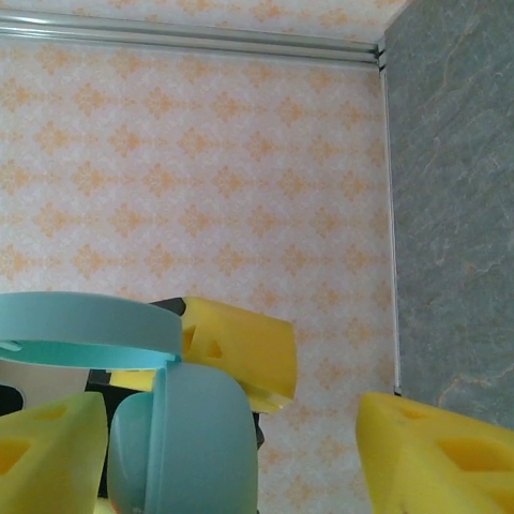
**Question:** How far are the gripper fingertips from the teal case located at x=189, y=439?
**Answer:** Something like 0.032 meters.

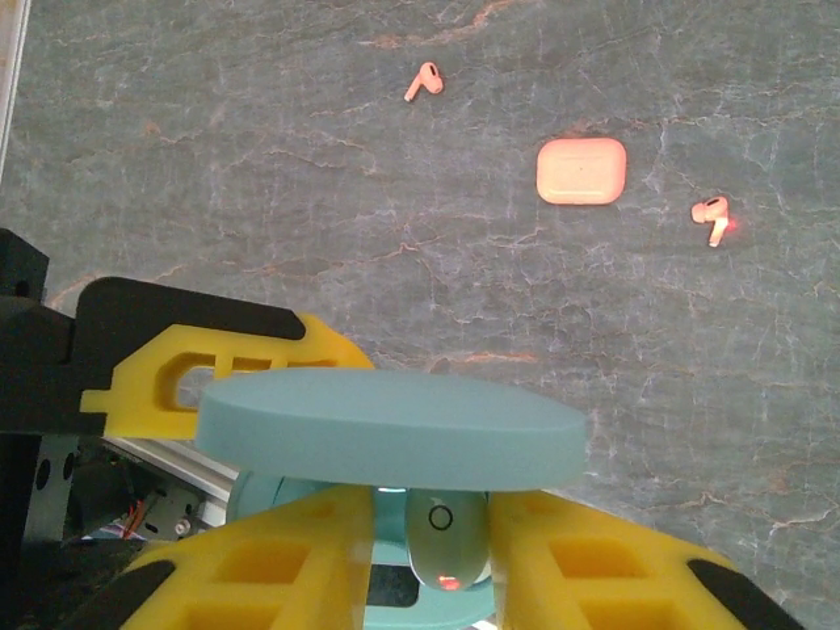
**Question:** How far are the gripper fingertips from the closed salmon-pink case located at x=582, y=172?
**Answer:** Something like 0.312 meters.

